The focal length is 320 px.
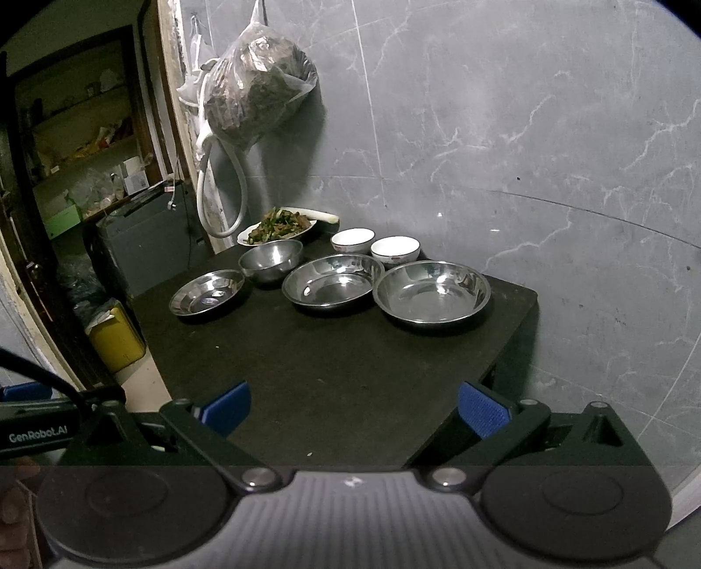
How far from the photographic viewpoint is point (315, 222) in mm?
756

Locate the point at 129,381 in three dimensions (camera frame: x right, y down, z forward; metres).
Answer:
(-1.311, 0.479, 1.527)

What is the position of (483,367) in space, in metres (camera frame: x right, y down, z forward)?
(0.149, 0.078, 0.351)

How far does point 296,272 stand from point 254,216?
1.943ft

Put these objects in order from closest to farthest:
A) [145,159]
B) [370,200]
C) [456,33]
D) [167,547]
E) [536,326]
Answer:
[167,547], [456,33], [536,326], [370,200], [145,159]

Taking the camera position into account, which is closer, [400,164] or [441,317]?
[441,317]

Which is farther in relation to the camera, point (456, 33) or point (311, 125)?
point (311, 125)

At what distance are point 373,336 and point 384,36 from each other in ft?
1.621

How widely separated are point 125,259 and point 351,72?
1.155m

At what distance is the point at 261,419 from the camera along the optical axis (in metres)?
0.335

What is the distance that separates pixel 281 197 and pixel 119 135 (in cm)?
167.7

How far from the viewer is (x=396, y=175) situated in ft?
1.839

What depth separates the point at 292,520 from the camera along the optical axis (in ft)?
0.138

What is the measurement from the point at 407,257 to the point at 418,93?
280 millimetres

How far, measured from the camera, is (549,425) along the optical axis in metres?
0.077

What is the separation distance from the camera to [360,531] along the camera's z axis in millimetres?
40

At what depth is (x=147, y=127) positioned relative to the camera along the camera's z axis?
1585 millimetres

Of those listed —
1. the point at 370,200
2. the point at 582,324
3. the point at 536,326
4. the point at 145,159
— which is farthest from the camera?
the point at 145,159

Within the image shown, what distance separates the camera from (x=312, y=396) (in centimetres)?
35.8

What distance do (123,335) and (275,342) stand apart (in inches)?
65.67

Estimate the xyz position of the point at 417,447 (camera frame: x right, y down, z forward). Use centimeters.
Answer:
(6.0, 14.1, 28.1)

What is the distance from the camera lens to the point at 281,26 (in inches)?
21.13

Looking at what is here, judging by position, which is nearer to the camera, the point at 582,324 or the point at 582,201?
the point at 582,201
